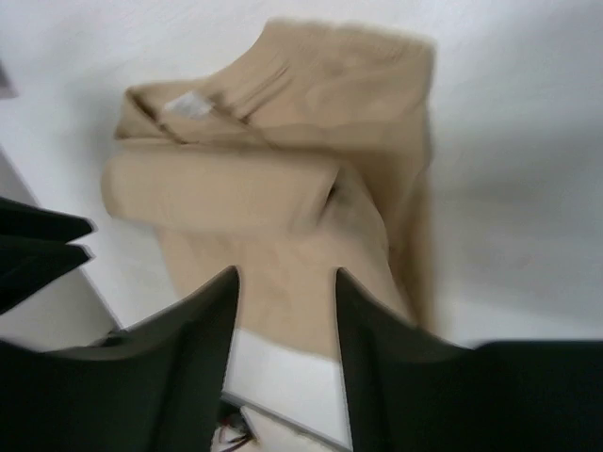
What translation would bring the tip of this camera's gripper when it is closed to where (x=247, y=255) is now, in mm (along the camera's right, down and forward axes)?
(-37, 2, 145)

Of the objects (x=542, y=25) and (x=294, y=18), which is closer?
(x=542, y=25)

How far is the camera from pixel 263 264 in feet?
0.942

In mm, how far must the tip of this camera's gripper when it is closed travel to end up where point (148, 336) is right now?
76

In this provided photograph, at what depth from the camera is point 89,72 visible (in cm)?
31.5

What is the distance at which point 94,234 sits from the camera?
0.523 metres

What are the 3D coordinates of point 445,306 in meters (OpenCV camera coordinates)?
(0.093, 0.049, 0.240)

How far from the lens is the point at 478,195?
0.188m

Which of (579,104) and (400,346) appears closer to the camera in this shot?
(400,346)

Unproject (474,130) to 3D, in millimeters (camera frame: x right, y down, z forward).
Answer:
(81, -48, 173)

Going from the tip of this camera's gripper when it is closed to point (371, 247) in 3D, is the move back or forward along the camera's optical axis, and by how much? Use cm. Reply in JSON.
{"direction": "forward", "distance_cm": 6.4}

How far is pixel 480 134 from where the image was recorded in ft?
0.564

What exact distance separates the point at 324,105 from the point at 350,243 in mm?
80

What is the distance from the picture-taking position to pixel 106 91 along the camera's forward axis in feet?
1.041

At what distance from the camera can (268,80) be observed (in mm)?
220

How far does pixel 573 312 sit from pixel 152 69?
0.312 meters

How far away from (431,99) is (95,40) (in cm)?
26.7

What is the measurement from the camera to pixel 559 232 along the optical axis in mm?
176

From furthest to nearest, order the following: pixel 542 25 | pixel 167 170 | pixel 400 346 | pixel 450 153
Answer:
pixel 167 170 > pixel 450 153 > pixel 542 25 > pixel 400 346

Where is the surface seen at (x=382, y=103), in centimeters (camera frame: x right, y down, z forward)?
(4.2, -6.6, 19.0)

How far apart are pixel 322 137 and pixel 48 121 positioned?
14.14 inches

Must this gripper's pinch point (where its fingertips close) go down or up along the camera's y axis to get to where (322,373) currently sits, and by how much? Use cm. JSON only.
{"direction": "down", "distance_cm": 12.9}

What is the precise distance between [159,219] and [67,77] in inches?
7.31

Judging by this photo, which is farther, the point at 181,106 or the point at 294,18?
the point at 181,106

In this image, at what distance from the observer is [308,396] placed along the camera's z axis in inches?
16.76

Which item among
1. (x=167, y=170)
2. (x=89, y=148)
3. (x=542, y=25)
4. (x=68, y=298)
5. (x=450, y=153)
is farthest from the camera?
(x=68, y=298)

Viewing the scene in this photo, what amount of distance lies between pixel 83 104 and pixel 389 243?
0.317m
